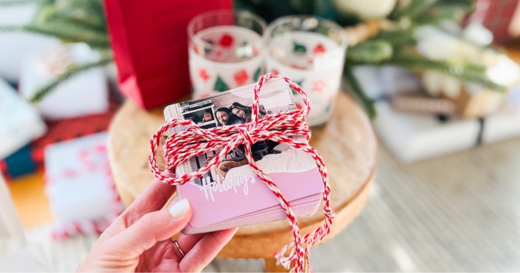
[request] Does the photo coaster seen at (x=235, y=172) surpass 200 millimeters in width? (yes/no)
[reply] No
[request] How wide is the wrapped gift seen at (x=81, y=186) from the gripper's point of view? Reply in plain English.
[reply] The width across the wrapped gift seen at (x=81, y=186) works out to 127 millimeters.
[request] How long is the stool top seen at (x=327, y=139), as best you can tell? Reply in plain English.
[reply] The estimate for the length of the stool top seen at (x=327, y=139) is 267 millimeters.
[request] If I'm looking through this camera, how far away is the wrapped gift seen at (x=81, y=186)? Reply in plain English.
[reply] The image puts the wrapped gift seen at (x=81, y=186) at a depth of 782 millimeters.
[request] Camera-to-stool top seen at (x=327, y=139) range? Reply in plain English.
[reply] The image puts the stool top seen at (x=327, y=139) at a depth of 595 millimeters.
